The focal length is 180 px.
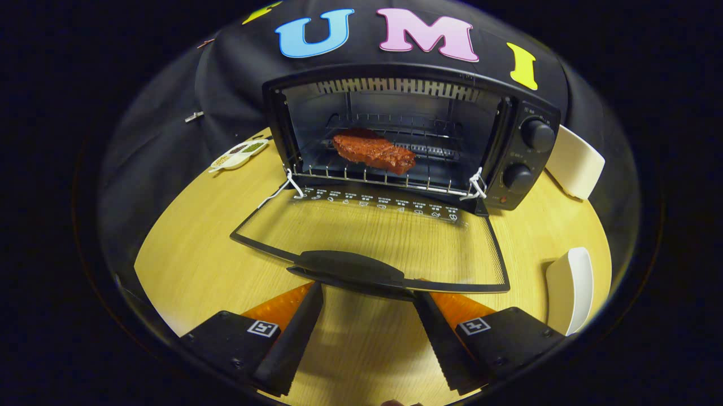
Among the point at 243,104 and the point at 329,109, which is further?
the point at 243,104

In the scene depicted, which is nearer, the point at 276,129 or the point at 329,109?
the point at 276,129

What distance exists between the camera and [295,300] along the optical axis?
11.0cm

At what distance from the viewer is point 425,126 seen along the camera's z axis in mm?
318

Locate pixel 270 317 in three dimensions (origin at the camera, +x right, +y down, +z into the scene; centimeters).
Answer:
(-5.8, 7.3, 8.2)

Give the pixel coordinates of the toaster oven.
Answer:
(412,132)

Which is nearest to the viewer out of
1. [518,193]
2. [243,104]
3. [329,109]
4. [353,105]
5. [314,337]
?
[314,337]

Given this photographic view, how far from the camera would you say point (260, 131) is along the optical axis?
21.88 inches

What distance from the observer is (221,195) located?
293 millimetres

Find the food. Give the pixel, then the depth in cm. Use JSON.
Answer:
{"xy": [374, 151], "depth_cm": 17.3}

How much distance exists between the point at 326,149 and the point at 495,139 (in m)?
0.24

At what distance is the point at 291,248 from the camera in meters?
0.20

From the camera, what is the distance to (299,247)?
198mm

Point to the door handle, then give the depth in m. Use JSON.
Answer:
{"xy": [353, 268], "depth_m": 0.138}

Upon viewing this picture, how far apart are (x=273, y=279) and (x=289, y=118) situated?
214 millimetres

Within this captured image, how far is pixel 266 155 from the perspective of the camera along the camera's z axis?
0.39 m

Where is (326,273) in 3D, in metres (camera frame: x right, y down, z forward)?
(-0.032, 0.057, 0.137)

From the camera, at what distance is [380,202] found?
242 millimetres

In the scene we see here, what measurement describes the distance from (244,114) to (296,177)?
64.7cm

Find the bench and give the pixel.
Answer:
[192, 248]

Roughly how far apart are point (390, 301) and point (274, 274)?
12.6 centimetres
